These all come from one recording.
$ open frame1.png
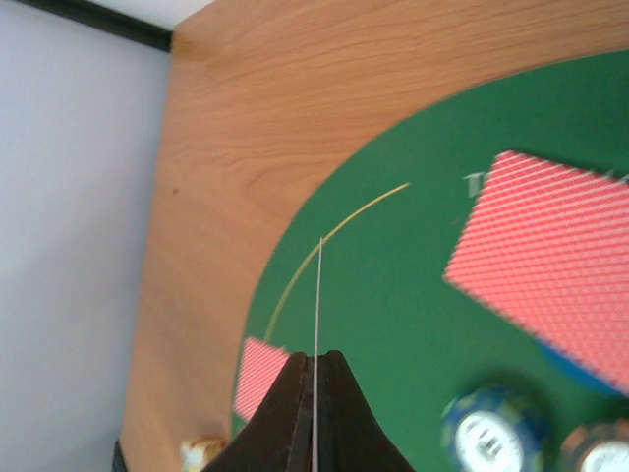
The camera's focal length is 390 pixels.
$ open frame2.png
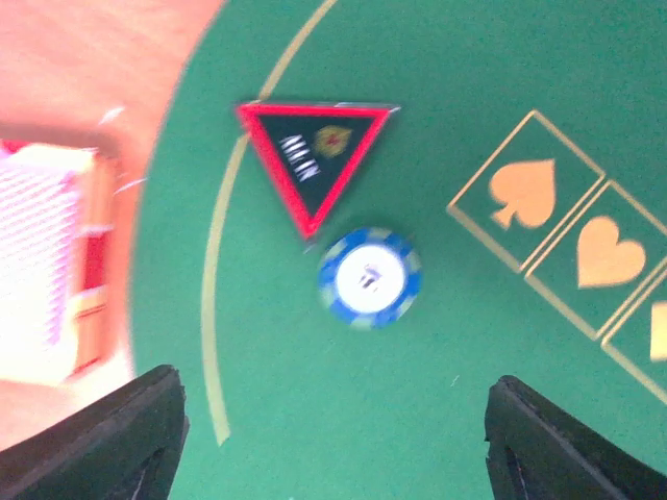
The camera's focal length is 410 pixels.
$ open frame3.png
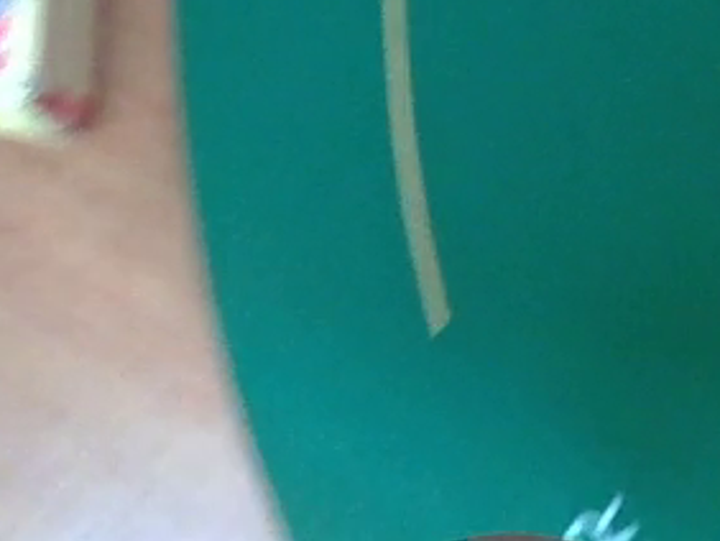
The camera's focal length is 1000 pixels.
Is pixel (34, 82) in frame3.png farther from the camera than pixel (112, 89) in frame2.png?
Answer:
No.
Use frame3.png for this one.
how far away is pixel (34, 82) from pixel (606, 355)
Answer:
9.5cm.
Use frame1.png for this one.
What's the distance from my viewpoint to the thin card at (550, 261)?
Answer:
14.9cm.
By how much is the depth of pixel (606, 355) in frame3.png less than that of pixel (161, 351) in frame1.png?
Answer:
36.9cm.
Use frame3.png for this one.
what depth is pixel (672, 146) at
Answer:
15.8cm.
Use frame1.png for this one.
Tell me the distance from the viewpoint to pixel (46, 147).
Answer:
55.7cm.
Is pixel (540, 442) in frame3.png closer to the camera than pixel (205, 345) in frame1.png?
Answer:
Yes.
